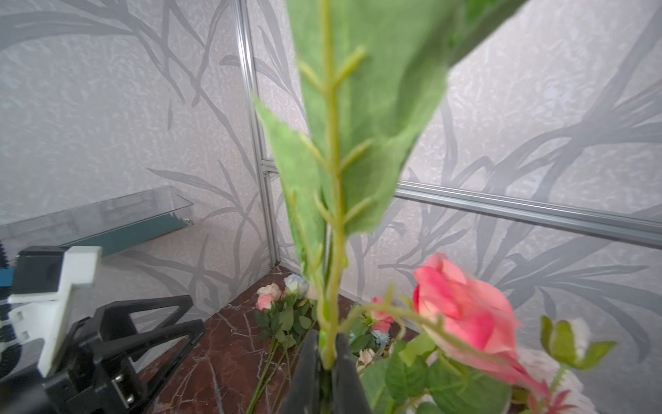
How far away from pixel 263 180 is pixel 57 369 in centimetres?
71.3

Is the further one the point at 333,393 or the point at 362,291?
the point at 362,291

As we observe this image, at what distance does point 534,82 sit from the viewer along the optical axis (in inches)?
15.58

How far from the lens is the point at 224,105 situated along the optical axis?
712mm

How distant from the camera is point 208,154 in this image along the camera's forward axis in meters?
0.70

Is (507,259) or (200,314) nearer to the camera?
(507,259)

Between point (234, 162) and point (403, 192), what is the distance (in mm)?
545

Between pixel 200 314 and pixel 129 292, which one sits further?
pixel 200 314

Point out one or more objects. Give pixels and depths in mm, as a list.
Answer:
- coral rose [465, 311]: 142 mm

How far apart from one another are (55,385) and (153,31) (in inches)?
26.03

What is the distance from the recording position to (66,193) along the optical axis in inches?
18.87

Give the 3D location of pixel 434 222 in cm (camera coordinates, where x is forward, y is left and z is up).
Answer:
(57.4, -27.8, -3.2)

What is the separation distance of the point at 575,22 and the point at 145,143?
0.85 meters

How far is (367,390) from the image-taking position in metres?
0.20

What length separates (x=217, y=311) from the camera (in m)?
0.83

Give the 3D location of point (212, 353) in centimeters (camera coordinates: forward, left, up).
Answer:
(63.2, 29.7, -36.7)

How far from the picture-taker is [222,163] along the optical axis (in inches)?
29.27

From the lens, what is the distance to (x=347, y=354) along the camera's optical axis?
0.08m
